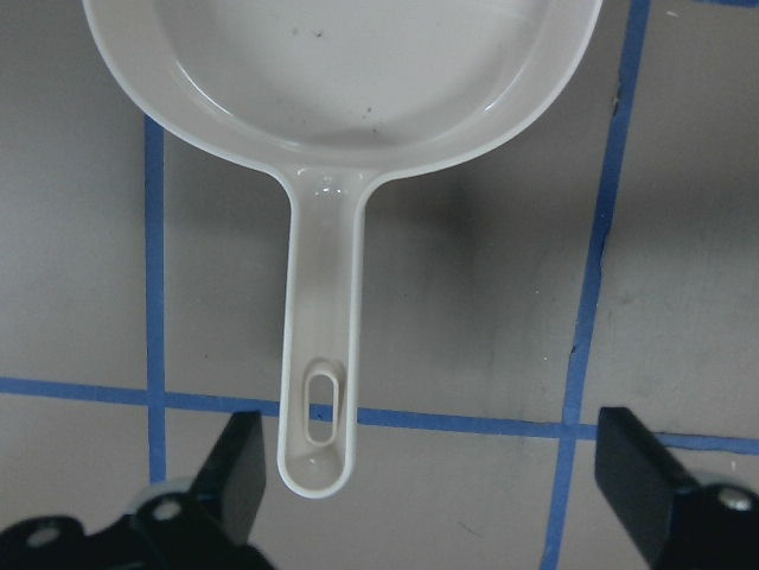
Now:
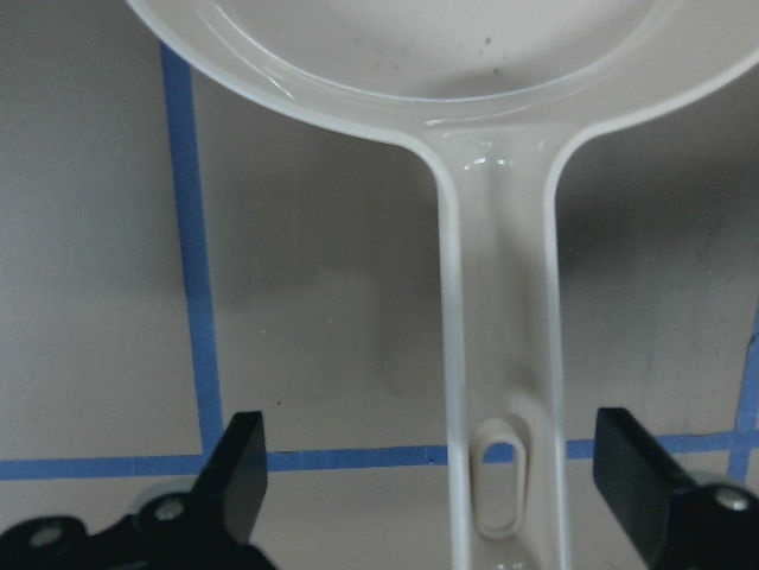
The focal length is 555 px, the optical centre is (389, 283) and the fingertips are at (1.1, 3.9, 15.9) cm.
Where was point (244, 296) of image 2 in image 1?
[187, 274]
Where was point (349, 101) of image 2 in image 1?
[259, 143]
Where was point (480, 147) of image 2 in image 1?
[325, 181]
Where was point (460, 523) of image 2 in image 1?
[281, 424]
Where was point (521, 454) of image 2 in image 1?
[335, 386]
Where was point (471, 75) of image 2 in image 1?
[356, 132]
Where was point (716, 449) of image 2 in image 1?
[547, 436]
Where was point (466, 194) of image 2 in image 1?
[314, 209]
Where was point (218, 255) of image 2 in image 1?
[171, 242]
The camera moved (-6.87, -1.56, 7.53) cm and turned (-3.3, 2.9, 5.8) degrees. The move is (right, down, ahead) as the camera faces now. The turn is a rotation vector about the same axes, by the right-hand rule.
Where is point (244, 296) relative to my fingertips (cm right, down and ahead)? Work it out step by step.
Same point in image 1: (187, 274)
Lens distortion: small
Corrected for the turn = (187, 274) rotated by (3.3, -2.9, -5.8) degrees = (153, 264)
Disparity in x = 153 − 244 = -91 px
Pixels from centre = 153 − 389 = -236 px
Depth = (focal length × move right − pixels from centre × move ahead) ÷ disparity = (555 × (-6.87) − (-236) × 7.53) ÷ (-91) = (-3812.85 − (-1777.08)) ÷ (-91) = -2035.77 ÷ (-91) = 22.4 cm
Right of the camera = (x − centre x) × depth ÷ focal length = (244 − 389) × 22.4 ÷ 555 = -5.9 cm
Down from the camera = (y − centre y) × depth ÷ focal length = (296 − 283) × 22.4 ÷ 555 = 0.5 cm
Offset = (right, down, depth) − fingertips = (-5.9, 0.5, 22.4) − (1.1, 3.9, 15.9) = (-7.0, -3.4, 6.5) cm
Would closing now pinch that exact spot? no
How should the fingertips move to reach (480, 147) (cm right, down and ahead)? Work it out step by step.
Same point in image 1: (325, 181)
Lens distortion: small
Corrected for the turn = (325, 181) rotated by (3.3, -2.9, -5.8) degrees = (284, 155)
Disparity in x = 284 − 480 = -196 px
Pixels from centre = 284 − 389 = -105 px
Depth = (focal length × move right − pixels from centre × move ahead) ÷ disparity = (555 × (-6.87) − (-105) × 7.53) ÷ (-196) = (-3812.85 − (-790.65)) ÷ (-196) = -3022.2 ÷ (-196) = 15.4 cm
Right of the camera = (x − centre x) × depth ÷ focal length = (480 − 389) × 15.4 ÷ 555 = 2.5 cm
Down from the camera = (y − centre y) × depth ÷ focal length = (147 − 283) × 15.4 ÷ 555 = -3.8 cm
Offset = (right, down, depth) − fingertips = (2.5, -3.8, 15.4) − (1.1, 3.9, 15.9) = (1.4, -7.7, -0.5) cm
Would closing now pinch that exact spot? no
